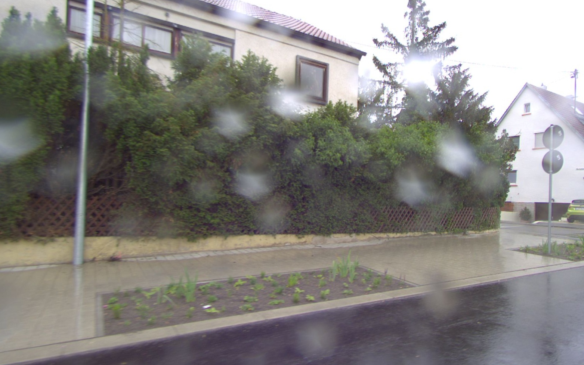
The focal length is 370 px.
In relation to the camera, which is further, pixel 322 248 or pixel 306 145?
pixel 322 248

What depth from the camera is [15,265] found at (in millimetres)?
6775

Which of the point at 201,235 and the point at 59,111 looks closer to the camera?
the point at 59,111

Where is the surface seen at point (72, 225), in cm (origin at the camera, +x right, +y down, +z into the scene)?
(-416, 79, 720)

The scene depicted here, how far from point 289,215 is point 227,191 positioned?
181 centimetres

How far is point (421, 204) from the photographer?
38.2 ft

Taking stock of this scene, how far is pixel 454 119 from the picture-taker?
13.7 metres

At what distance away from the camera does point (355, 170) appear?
31.0 feet

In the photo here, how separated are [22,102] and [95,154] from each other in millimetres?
2131

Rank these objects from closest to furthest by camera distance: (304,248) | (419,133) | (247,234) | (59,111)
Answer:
(59,111)
(247,234)
(304,248)
(419,133)

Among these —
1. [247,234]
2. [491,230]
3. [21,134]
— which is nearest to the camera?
[21,134]

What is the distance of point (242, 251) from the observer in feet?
28.4

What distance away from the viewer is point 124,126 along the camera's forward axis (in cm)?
707

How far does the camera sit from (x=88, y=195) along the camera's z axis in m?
8.98

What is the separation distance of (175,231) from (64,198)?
2138 millimetres

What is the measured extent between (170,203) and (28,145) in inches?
101

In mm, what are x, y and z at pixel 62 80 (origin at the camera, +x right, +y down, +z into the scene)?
(-3979, -1694, 6666)

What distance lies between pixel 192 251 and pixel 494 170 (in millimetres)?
11007

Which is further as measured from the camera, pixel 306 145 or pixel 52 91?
pixel 306 145

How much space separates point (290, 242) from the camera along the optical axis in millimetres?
9449

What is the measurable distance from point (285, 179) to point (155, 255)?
3.25 m

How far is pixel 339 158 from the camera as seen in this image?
937cm

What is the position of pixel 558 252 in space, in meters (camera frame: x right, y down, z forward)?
(6.65, 1.68, 8.83)
